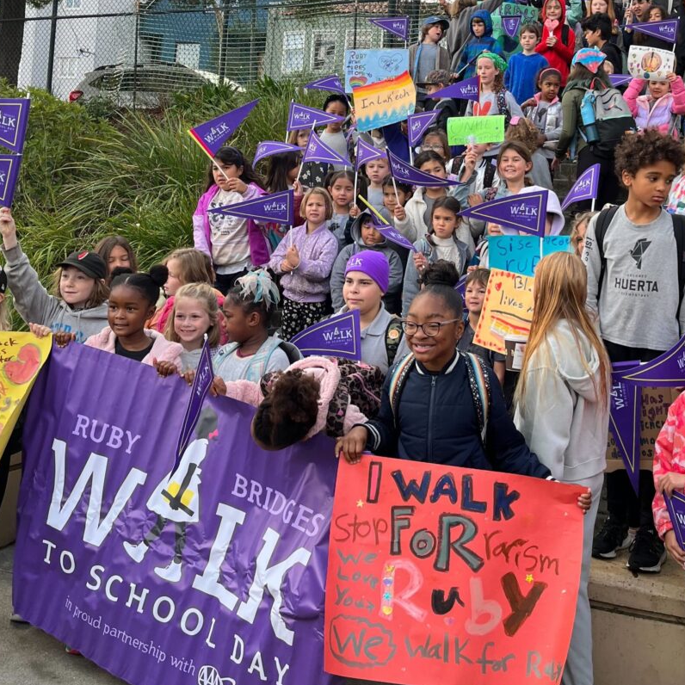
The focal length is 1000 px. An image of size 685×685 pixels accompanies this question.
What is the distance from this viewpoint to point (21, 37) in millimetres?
16345

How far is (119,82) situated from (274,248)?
7.35 m

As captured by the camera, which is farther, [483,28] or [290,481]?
[483,28]

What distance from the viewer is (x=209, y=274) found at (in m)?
6.69

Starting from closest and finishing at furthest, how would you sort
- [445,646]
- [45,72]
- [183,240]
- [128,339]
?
[445,646] → [128,339] → [183,240] → [45,72]

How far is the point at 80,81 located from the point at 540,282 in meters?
12.3

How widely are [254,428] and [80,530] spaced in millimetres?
1250

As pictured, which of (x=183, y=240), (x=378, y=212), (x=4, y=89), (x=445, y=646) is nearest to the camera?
(x=445, y=646)

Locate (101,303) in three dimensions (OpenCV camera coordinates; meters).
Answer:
(-1.30, -0.21, 5.43)

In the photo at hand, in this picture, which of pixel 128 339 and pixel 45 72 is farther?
pixel 45 72

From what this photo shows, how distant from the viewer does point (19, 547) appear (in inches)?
185

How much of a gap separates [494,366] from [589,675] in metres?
2.00

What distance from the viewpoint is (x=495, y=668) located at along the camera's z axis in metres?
3.58

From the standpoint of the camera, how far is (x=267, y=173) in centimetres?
998

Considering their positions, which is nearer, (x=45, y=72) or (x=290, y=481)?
(x=290, y=481)

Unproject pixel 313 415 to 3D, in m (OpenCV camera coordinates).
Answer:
(-0.10, 0.26, 3.65)

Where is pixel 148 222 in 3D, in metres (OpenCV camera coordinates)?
(-1.90, -1.17, 9.80)

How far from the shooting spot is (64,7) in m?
20.0

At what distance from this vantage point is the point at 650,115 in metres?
8.33

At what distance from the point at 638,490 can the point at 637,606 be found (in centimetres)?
66

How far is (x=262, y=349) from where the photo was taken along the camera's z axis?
4.27m

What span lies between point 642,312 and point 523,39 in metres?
6.09

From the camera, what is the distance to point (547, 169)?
7.82 m
